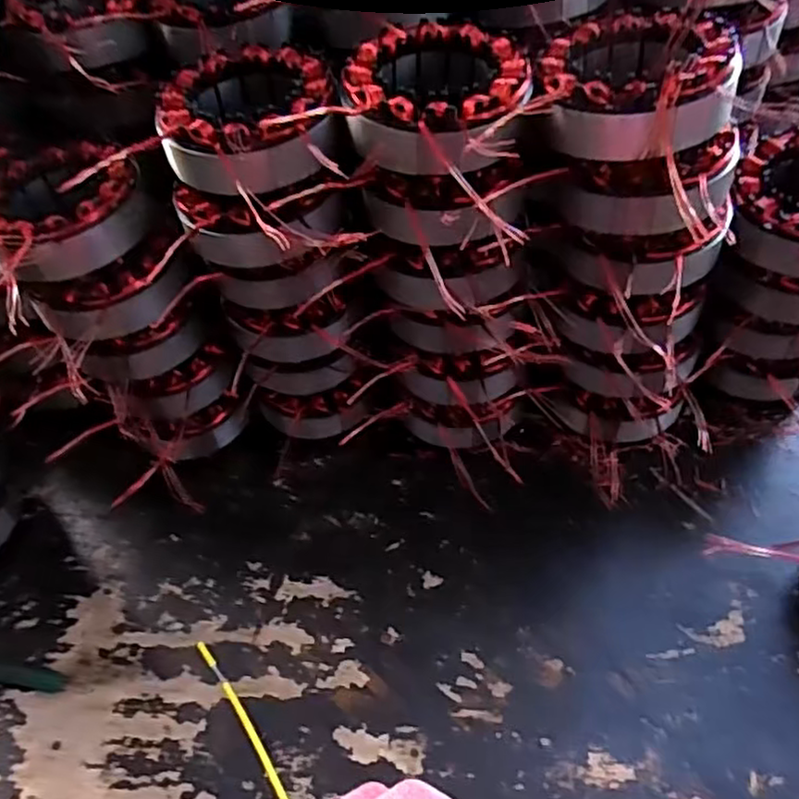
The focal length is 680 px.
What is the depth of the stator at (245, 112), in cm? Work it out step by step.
Edge pixels: (155, 120), (335, 121)
True size: about 8.8 cm
Apparent size = sqrt((335 - 155)^2 + (121 - 120)^2) = 180 px
Depth = focal length * true size / apparent size = 680 * 8.8 / 180 = 33.2 cm
